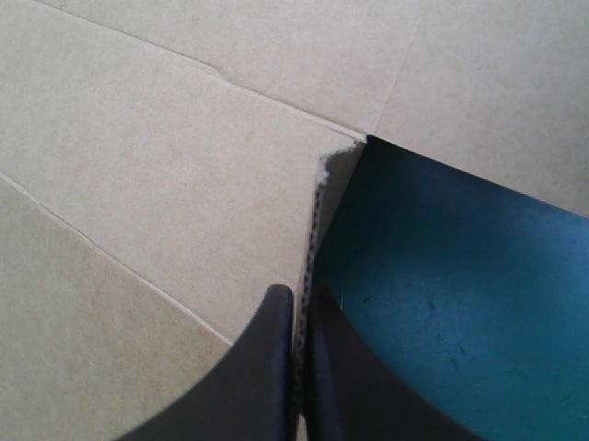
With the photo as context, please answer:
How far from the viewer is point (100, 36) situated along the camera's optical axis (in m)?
0.268

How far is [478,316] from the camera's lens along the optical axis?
20.0 cm

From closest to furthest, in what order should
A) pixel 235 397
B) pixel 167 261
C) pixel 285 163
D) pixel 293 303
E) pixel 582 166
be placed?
1. pixel 235 397
2. pixel 293 303
3. pixel 582 166
4. pixel 285 163
5. pixel 167 261

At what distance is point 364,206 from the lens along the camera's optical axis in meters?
0.216

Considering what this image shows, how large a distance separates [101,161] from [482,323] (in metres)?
0.225

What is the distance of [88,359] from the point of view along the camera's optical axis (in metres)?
0.288

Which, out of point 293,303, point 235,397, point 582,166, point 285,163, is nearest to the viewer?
point 235,397

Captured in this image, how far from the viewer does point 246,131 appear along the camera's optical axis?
236 mm

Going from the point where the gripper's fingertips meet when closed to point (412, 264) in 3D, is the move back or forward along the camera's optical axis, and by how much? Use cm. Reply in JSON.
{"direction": "forward", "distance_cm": 8.7}

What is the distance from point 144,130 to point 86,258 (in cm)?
9.1

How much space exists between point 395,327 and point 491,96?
11.1cm

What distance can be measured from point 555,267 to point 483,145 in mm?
58

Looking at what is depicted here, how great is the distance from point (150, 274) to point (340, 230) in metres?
0.119

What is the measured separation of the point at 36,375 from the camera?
307mm

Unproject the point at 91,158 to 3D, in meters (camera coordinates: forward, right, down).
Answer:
(0.277, -0.122, -0.025)

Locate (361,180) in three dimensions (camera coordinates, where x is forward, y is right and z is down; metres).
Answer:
(0.216, 0.032, -0.009)

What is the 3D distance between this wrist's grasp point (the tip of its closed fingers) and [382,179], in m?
0.106

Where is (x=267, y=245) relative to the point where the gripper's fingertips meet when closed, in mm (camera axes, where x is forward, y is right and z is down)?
(113, -15, -8)

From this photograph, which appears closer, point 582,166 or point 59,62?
point 582,166

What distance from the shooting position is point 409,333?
0.211 metres

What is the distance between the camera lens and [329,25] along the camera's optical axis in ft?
0.704

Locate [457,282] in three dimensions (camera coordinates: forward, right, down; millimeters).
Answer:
(202, 73, 37)

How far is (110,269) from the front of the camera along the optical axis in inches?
10.89

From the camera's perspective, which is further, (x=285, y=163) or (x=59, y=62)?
(x=59, y=62)

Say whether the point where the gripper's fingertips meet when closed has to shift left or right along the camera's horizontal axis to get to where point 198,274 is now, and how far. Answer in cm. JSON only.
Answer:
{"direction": "left", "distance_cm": 5.4}

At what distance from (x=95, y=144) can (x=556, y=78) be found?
0.242m

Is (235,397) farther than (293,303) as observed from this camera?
No
